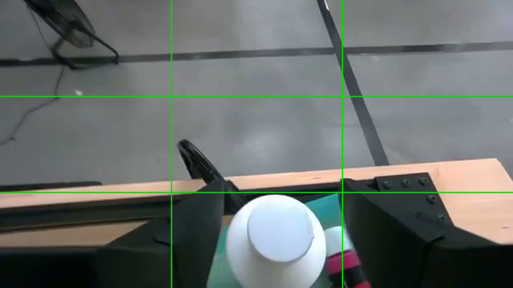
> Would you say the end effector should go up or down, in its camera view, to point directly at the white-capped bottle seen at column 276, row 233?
down
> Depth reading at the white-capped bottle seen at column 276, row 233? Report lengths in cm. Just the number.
10
